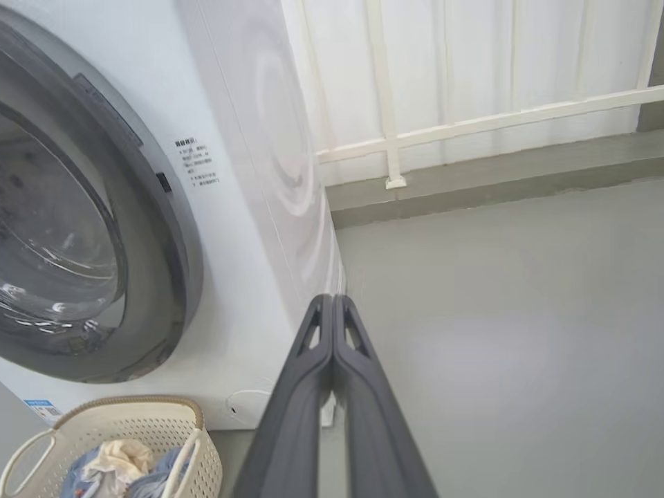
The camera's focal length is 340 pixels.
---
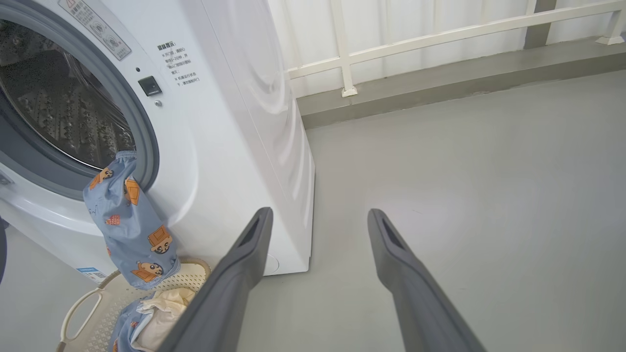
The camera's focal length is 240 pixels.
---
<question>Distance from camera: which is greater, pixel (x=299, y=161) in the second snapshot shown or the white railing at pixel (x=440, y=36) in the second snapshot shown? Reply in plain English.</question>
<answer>The white railing at pixel (x=440, y=36) in the second snapshot shown is further away.</answer>
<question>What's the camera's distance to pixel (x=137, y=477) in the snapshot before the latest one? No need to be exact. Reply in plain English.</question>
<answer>46 centimetres.</answer>
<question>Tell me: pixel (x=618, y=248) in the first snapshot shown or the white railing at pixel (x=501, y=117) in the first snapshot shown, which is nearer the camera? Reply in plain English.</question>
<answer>Pixel (x=618, y=248) in the first snapshot shown is closer to the camera.</answer>
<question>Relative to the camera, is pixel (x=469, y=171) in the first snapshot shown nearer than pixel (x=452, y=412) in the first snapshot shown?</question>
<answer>Nope.</answer>
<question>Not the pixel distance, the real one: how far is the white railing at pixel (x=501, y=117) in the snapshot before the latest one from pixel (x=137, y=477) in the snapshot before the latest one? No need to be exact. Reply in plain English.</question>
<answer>I'd say 126 centimetres.</answer>
